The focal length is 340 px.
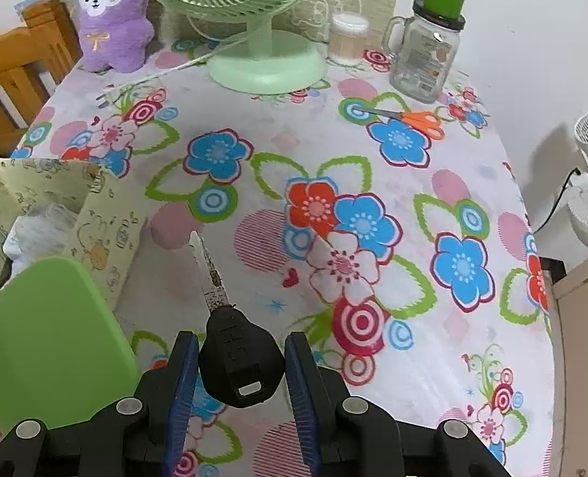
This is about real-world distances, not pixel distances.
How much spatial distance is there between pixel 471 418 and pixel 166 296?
0.299m

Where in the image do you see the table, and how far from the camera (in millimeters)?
[435, 299], 296 millimeters

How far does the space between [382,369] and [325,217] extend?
0.153 m

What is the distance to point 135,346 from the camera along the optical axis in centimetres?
25.2

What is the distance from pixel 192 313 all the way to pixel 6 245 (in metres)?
0.208

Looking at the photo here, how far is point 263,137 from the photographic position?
0.378 meters

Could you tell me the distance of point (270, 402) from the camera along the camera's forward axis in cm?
24.2

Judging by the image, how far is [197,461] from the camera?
0.212 m

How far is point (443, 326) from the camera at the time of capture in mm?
284

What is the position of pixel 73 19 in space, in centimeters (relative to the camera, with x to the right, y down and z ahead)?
(-38.7, -42.4, 42.9)

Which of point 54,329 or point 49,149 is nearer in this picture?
point 54,329

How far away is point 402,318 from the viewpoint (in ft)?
0.935

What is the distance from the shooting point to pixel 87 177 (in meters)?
0.229

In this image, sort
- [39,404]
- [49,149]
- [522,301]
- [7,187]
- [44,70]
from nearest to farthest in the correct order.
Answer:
[39,404] < [7,187] < [522,301] < [49,149] < [44,70]

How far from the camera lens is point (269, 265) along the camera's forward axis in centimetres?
30.0

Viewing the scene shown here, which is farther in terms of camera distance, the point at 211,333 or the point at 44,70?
the point at 44,70

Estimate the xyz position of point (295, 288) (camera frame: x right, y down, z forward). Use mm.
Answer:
(1, 43, 291)

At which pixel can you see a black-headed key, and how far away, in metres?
(236, 354), 0.114 metres
